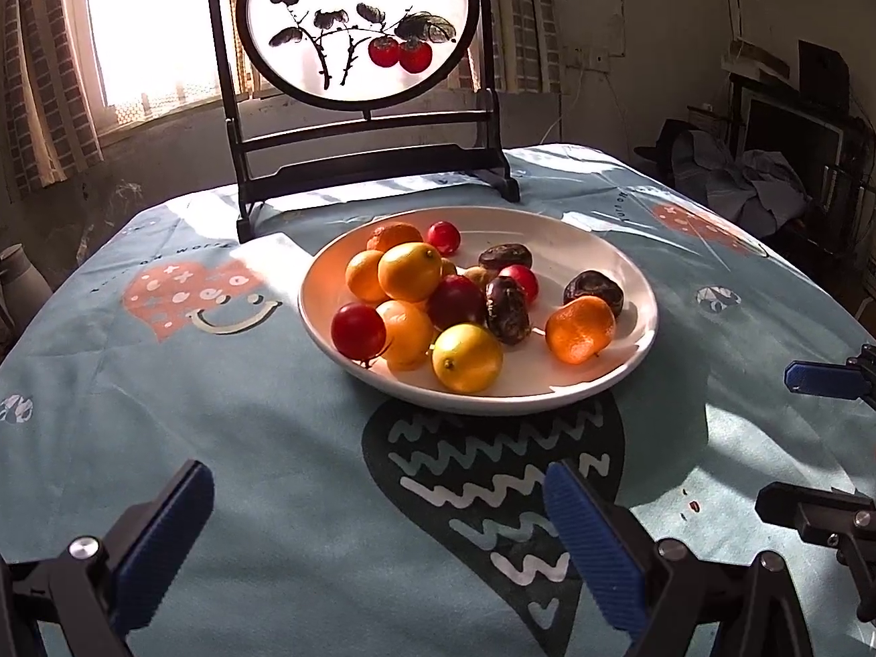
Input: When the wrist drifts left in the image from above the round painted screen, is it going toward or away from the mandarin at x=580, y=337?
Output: Away from.
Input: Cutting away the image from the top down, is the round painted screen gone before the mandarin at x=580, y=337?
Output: Yes.
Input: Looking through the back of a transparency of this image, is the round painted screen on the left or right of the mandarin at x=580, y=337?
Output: Right.
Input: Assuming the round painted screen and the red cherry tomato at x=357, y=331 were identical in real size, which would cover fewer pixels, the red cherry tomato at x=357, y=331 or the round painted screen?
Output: The round painted screen.
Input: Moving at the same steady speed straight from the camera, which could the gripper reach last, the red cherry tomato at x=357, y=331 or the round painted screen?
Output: The round painted screen.
